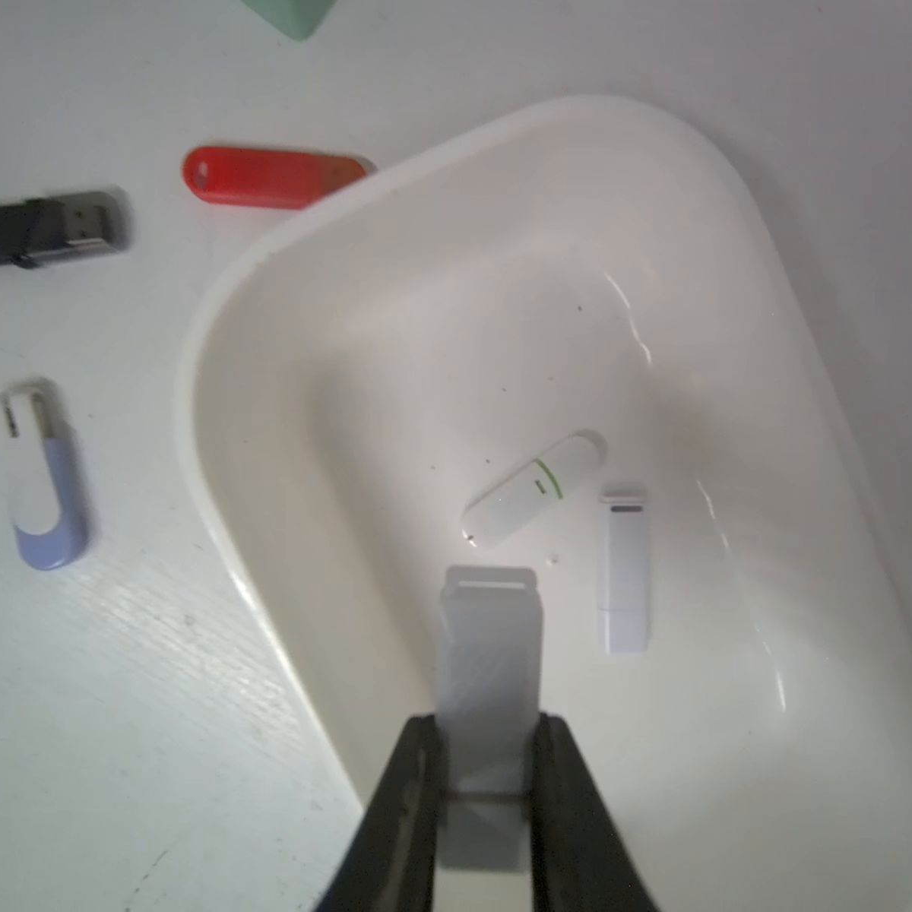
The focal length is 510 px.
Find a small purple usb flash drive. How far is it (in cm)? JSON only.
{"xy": [47, 514], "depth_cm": 18.4}
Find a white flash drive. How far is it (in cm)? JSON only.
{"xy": [625, 562], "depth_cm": 20.2}
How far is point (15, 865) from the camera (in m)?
0.188
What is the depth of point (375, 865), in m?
0.062
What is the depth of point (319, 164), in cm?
18.2
